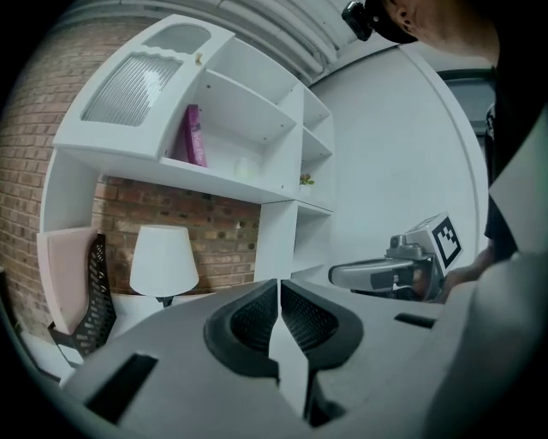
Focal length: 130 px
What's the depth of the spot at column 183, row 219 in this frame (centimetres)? 46.9 cm.
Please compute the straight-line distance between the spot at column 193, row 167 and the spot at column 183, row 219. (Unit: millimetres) 325 mm.
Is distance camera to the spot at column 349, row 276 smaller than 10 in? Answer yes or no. Yes.
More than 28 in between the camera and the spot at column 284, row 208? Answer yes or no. No.
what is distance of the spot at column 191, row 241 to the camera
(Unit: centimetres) 48.8 cm.
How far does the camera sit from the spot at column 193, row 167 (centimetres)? 24.4 cm.
